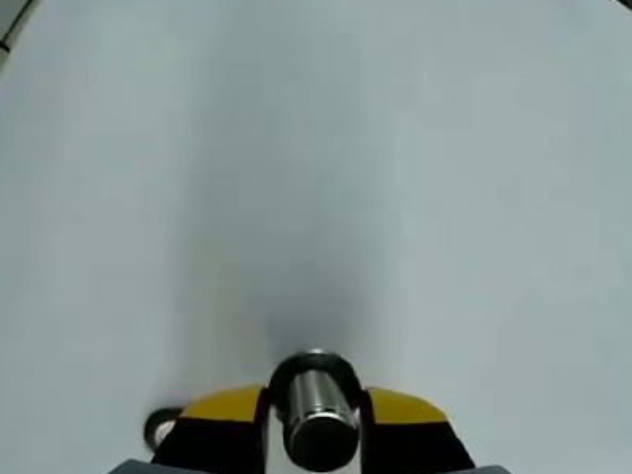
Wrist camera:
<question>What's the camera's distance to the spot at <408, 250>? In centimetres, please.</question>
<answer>14.9 centimetres</answer>
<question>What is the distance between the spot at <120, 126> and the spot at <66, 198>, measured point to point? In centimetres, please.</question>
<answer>4.9 centimetres</answer>
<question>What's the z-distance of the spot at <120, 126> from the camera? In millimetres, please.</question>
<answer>155 millimetres</answer>
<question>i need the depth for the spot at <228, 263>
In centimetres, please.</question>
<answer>14.3 centimetres</answer>
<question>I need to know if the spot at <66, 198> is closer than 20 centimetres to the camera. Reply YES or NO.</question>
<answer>YES</answer>
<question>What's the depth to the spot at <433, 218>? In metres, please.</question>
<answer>0.153 metres</answer>
